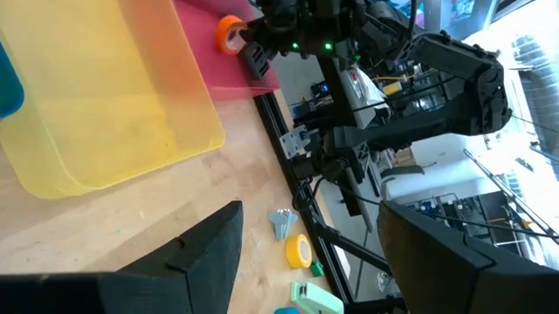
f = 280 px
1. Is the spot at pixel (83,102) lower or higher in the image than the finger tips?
Higher.
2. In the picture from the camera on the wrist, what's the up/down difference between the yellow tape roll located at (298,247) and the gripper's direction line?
Down 27.3 cm.
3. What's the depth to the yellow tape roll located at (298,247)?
About 52.0 cm.
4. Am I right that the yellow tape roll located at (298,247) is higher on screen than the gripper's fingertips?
No.
